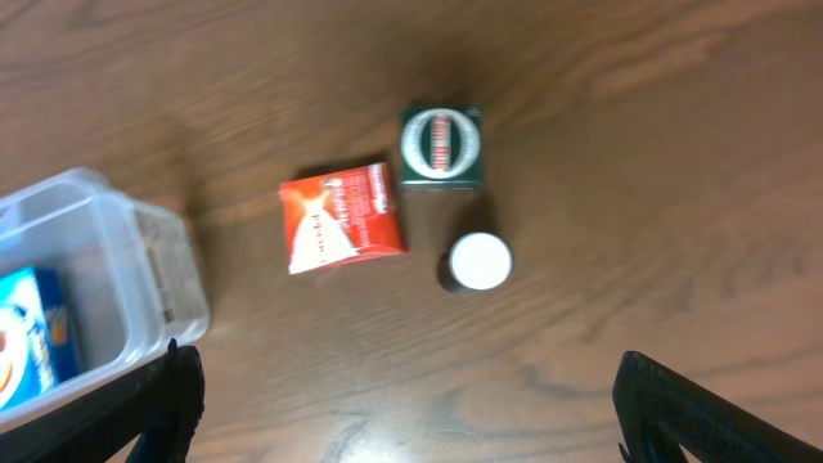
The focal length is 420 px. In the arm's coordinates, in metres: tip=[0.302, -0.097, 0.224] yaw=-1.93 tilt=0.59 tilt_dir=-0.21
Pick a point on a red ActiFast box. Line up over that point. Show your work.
Red ActiFast box: at (341, 217)
Where the gripper would land: (439, 322)
Gap right in the picture ~ -0.072 m
Gap up in the picture ~ 0.078 m
Picture right, in the arm's axes = (cos(yaw), sin(yaw)) = (cos(-1.93), sin(-1.93)) = (-0.352, -0.936)
Picture up, in the arm's axes = (-sin(yaw), cos(yaw)) = (0.936, -0.352)
Move = gap right * picture right + gap up * picture up = -0.072 * (-0.352, -0.936) + 0.078 * (0.936, -0.352) = (0.098, 0.040) m
New position = tip + move = (0.302, -0.097) + (0.098, 0.040) = (0.400, -0.057) m
Length of the move = sqrt(0.098**2 + 0.040**2) = 0.106 m
Lined up to begin with (within 0.02 m)? 0.106 >= 0.02, so no
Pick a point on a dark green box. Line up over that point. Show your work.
Dark green box: at (441, 145)
Where the gripper would land: (439, 322)
Gap right in the picture ~ 0.004 m
Gap up in the picture ~ 0.133 m
Picture right, in the arm's axes = (cos(yaw), sin(yaw)) = (cos(-1.93), sin(-1.93)) = (-0.352, -0.936)
Picture up, in the arm's axes = (-sin(yaw), cos(yaw)) = (0.936, -0.352)
Move = gap right * picture right + gap up * picture up = 0.004 * (-0.352, -0.936) + 0.133 * (0.936, -0.352) = (0.123, -0.051) m
New position = tip + move = (0.302, -0.097) + (0.123, -0.051) = (0.425, -0.148) m
Length of the move = sqrt(0.123**2 + (-0.051)**2) = 0.133 m
Lined up to begin with (within 0.02 m)? 0.133 >= 0.02, so no
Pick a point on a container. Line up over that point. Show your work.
Container: at (79, 230)
Where the gripper would land: (439, 322)
Gap right in the picture ~ -0.297 m
Gap up in the picture ~ 0.072 m
Picture right, in the arm's axes = (cos(yaw), sin(yaw)) = (cos(-1.93), sin(-1.93)) = (-0.352, -0.936)
Picture up, in the arm's axes = (-sin(yaw), cos(yaw)) = (0.936, -0.352)
Move = gap right * picture right + gap up * picture up = -0.297 * (-0.352, -0.936) + 0.072 * (0.936, -0.352) = (0.172, 0.253) m
New position = tip + move = (0.302, -0.097) + (0.172, 0.253) = (0.474, 0.156) m
Length of the move = sqrt(0.172**2 + 0.253**2) = 0.306 m
Lined up to begin with (within 0.02 m)? 0.306 >= 0.02, so no
